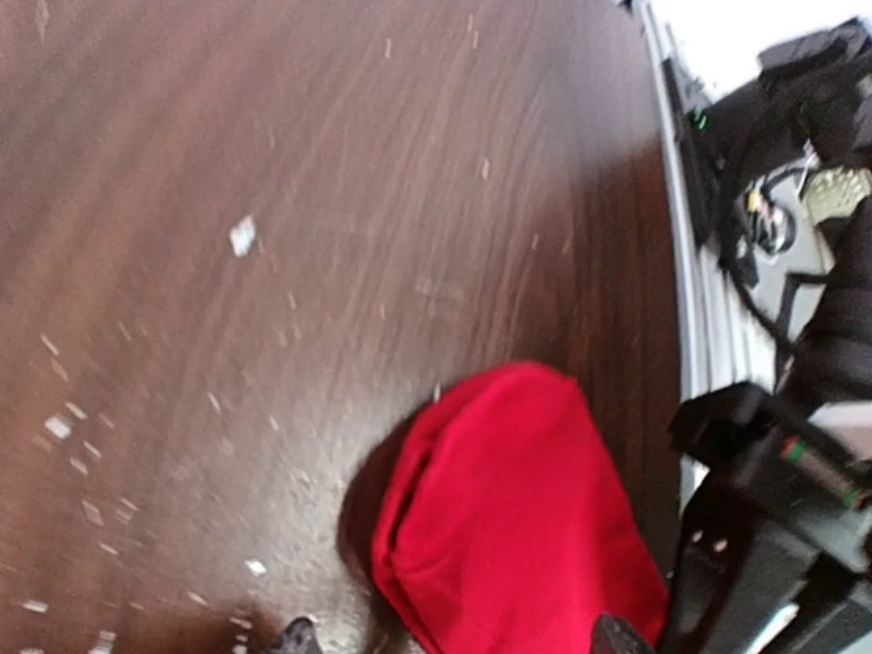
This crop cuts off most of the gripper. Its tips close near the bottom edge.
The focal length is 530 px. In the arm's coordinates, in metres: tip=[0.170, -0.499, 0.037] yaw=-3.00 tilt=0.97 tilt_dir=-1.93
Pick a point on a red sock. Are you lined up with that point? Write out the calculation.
Red sock: at (516, 546)
Where the gripper would land, going straight down: (393, 628)
Gap right in the image ≈ 0.033 m
Gap up in the image ≈ 0.021 m
Image right, in the arm's axes = (cos(yaw), sin(yaw)) = (cos(-3.00), sin(-3.00)) = (-0.990, -0.141)
Image up, in the arm's axes = (-sin(yaw), cos(yaw)) = (0.141, -0.990)
Move = gap right * image right + gap up * image up = 0.033 * (-0.990, -0.141) + 0.021 * (0.141, -0.990) = (-0.030, -0.025) m
New position = tip + move = (0.170, -0.499) + (-0.030, -0.025) = (0.140, -0.524) m
Distance to move = sqrt((-0.030)^2 + (-0.025)^2) = 0.039 m
Lined up (within 0.02 m)? 0.039 >= 0.02, so no
